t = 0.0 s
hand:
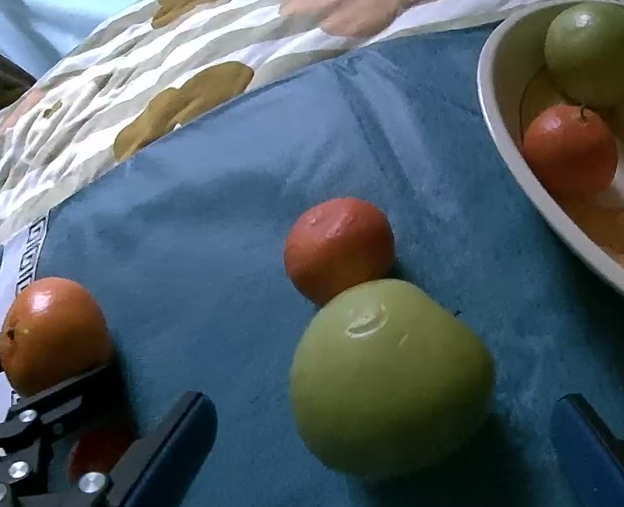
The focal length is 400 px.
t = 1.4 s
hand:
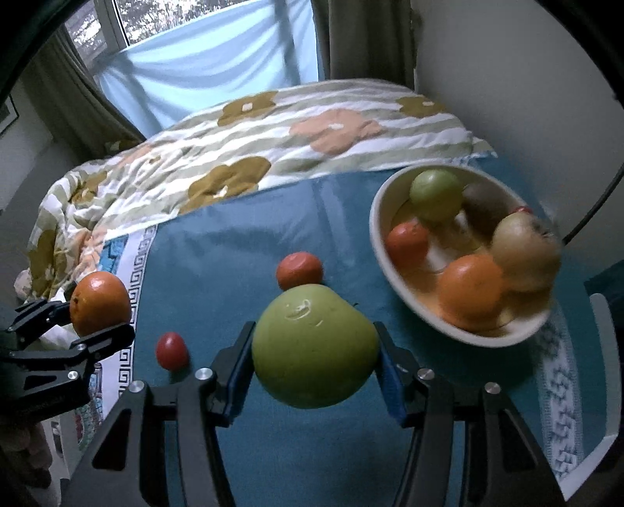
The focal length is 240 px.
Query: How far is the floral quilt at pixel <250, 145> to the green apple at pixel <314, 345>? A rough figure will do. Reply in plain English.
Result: The real-world distance between the floral quilt at pixel <250, 145> and the green apple at pixel <314, 345> is approximately 743 mm.
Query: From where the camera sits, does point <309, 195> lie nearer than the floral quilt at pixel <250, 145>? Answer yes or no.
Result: Yes
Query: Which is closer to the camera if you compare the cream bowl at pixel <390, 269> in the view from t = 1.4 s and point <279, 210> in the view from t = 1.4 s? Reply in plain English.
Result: Out of the cream bowl at pixel <390, 269> in the view from t = 1.4 s and point <279, 210> in the view from t = 1.4 s, closest to the camera is the cream bowl at pixel <390, 269> in the view from t = 1.4 s.
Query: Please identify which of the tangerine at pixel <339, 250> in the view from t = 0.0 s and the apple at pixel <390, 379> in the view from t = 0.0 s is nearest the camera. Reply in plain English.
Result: Of the apple at pixel <390, 379> in the view from t = 0.0 s and the tangerine at pixel <339, 250> in the view from t = 0.0 s, the one nearer the lens is the apple.
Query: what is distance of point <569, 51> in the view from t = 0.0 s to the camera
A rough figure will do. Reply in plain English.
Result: The camera is separated from point <569, 51> in the view from t = 0.0 s by 126 mm.
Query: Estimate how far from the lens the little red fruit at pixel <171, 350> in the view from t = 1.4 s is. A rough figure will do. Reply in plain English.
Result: The estimated depth of the little red fruit at pixel <171, 350> in the view from t = 1.4 s from the camera is 167 mm.
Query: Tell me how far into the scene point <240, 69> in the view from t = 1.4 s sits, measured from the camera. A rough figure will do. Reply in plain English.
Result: The estimated depth of point <240, 69> in the view from t = 1.4 s from the camera is 967 mm.
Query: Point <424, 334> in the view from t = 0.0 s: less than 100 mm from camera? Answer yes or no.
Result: Yes
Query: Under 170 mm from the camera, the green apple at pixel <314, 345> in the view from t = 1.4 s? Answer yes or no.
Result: Yes
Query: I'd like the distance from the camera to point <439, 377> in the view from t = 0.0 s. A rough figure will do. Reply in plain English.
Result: The image puts point <439, 377> in the view from t = 0.0 s at a depth of 81 mm.
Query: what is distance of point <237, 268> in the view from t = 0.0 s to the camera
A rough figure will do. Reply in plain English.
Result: The z-distance from the camera to point <237, 268> in the view from t = 0.0 s is 168 mm.
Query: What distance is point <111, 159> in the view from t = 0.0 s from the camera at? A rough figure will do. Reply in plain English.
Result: The range from the camera to point <111, 159> in the view from t = 0.0 s is 588 mm.
